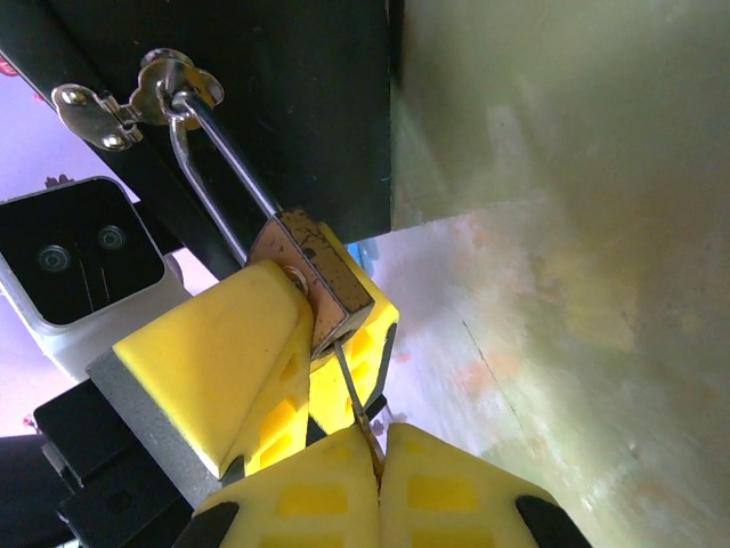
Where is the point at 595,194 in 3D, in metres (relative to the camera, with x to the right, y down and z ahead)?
(0.032, -0.011, 0.061)

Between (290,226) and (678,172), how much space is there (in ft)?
0.205

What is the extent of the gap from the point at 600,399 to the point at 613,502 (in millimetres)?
22

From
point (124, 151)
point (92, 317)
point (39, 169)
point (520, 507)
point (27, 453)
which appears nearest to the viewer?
point (520, 507)

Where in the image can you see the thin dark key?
[351,387]

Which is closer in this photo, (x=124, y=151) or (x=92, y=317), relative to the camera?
(x=124, y=151)

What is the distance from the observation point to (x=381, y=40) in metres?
0.116

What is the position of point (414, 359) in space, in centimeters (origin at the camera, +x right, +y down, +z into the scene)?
(2.7, 5.0, 26.2)

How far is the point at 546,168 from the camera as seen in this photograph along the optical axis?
7.1cm

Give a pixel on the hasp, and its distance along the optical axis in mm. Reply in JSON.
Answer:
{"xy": [171, 80], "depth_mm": 98}

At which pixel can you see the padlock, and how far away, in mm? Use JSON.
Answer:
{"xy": [321, 267], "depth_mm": 85}

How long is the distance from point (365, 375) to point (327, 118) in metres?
0.076

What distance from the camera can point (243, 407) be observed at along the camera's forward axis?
8.3 cm

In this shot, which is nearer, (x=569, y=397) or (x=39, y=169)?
(x=569, y=397)

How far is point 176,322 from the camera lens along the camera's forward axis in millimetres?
86

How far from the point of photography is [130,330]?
14.9cm

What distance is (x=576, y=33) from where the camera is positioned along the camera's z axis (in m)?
0.056

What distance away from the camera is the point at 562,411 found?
90 millimetres

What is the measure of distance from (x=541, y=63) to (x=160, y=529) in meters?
0.144

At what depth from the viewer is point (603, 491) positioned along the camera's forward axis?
8.2cm
